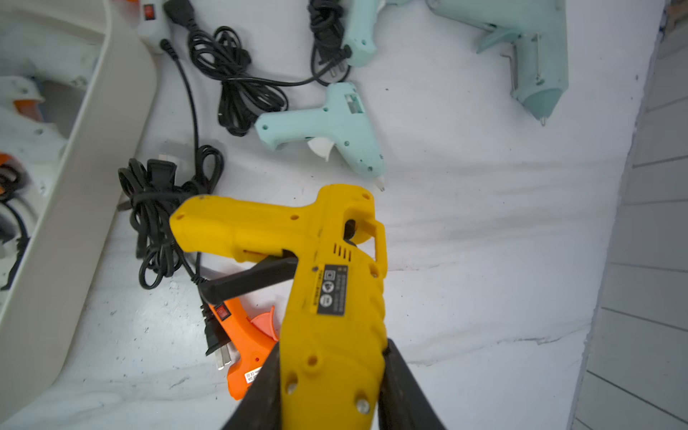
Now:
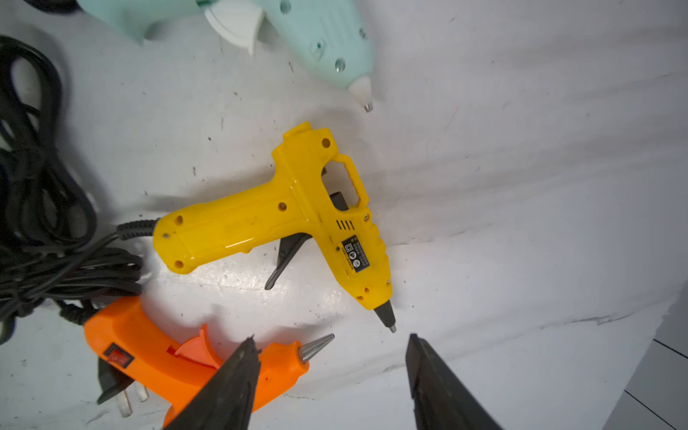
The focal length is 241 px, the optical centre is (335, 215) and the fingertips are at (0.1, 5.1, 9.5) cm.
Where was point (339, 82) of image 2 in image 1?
[369, 177]
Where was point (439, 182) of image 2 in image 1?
[421, 233]
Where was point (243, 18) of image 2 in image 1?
[324, 145]
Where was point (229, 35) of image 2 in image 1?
[317, 152]
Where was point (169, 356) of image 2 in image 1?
[247, 321]
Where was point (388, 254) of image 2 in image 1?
[390, 275]
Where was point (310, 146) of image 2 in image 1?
[349, 192]
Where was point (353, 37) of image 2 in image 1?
[376, 158]
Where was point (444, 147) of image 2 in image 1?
[424, 213]
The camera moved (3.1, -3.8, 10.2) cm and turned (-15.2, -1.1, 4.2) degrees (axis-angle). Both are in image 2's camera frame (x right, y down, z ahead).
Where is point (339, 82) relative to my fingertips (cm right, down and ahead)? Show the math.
In image 1: (369, 177)
Lens distortion: small
Without the rotation = (369, 177) rotated by (15.2, 1.1, -4.2) degrees = (371, 104)
Shift in x = 371 - 339 = 32 px
Pixels from centre = 371 - 335 = 36 px
Depth = (focal length · move right - pixels from centre · move ahead) / shift = (241 · 3.1 - 36 · 10.2) / 32 = (747.1 - 367.2) / 32 = 379.9 / 32 = 11.9 cm
Right of the camera ≈ 0.2 cm
Down from the camera ≈ -6.1 cm
From the fingertips = (right, down, depth) - fingertips = (0.2, -6.1, 11.9) - (0.1, 5.1, 9.5) = (0.1, -11.2, 2.4) cm
Is that point where the fingertips would close? no
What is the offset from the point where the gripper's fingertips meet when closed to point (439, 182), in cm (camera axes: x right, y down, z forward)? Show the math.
In image 1: (421, 233)
Lens distortion: small, but non-square pixels can throw off triangulation
Depth by eye ≈ 15.9 cm
Right of the camera ≈ 6.9 cm
Down from the camera ≈ -2.0 cm
From the fingertips = (right, down, depth) - fingertips = (6.9, -2.0, 15.9) - (0.1, 5.1, 9.5) = (6.8, -7.1, 6.4) cm
Is that point where the fingertips would close? no
